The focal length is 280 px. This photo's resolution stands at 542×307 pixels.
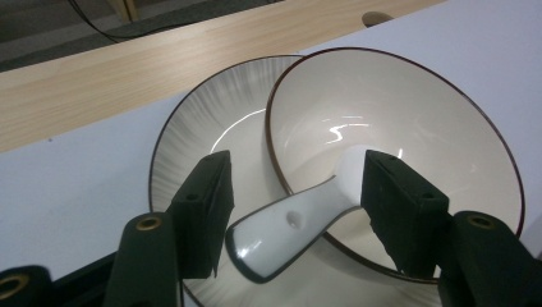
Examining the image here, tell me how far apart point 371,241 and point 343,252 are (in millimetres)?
83

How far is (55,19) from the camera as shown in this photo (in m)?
1.194

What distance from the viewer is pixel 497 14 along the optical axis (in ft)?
1.132

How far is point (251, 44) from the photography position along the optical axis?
0.286m

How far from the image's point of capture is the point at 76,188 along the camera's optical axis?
16.1cm

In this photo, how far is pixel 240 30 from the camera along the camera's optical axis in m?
0.296

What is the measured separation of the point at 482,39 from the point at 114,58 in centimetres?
38.7

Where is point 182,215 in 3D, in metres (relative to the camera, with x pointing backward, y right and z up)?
(-0.063, -0.020, -0.014)

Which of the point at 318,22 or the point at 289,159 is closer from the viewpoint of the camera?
the point at 289,159

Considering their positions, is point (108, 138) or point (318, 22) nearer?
point (108, 138)

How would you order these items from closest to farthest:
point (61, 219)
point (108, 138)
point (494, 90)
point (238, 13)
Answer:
point (61, 219) → point (108, 138) → point (494, 90) → point (238, 13)

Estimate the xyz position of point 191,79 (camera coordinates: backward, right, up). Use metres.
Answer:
(-0.250, -0.072, 0.066)

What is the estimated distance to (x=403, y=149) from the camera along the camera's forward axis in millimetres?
164

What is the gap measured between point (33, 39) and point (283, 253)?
151.9 centimetres

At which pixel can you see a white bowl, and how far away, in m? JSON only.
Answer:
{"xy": [395, 147], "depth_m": 0.166}

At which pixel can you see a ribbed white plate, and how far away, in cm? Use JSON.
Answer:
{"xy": [211, 120], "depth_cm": 18.1}

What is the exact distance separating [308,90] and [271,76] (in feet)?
0.211

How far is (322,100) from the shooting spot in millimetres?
152

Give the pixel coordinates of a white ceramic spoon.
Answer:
[288, 227]

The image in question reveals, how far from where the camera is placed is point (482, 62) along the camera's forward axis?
28.7cm
